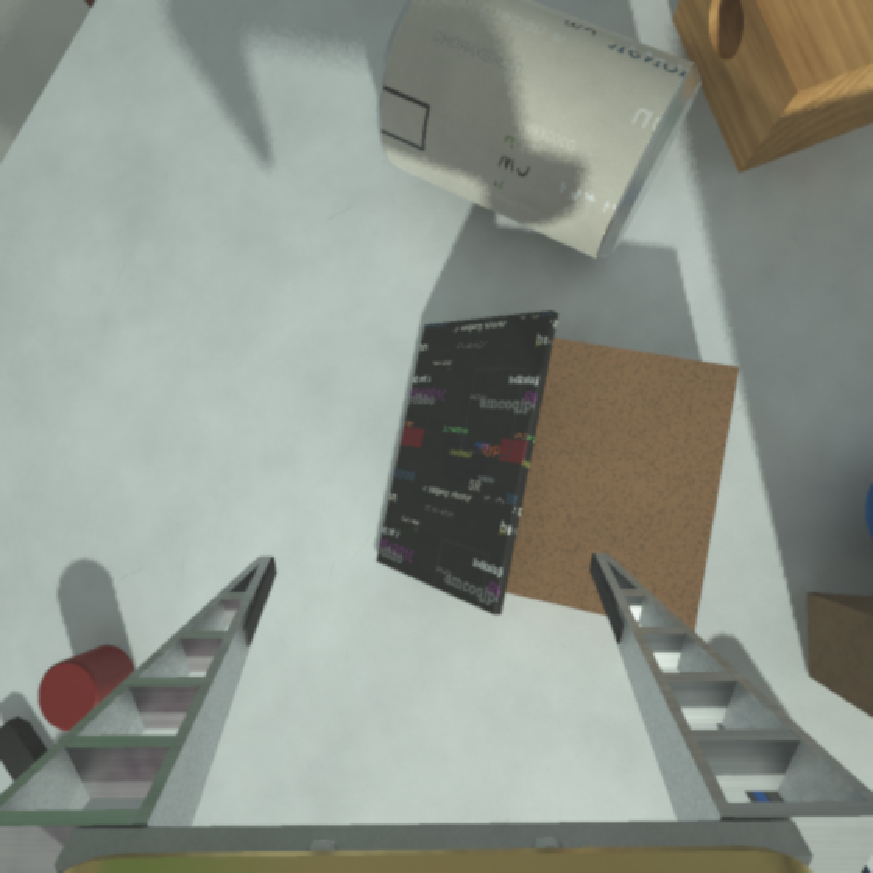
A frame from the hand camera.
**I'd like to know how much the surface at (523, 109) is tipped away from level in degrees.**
28 degrees

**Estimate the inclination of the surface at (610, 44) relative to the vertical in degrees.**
62 degrees

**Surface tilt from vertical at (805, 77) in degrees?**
90 degrees

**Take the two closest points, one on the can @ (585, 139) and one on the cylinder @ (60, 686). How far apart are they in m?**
0.264 m

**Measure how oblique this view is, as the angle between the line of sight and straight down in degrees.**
9 degrees

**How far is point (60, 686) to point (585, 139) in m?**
0.315 m

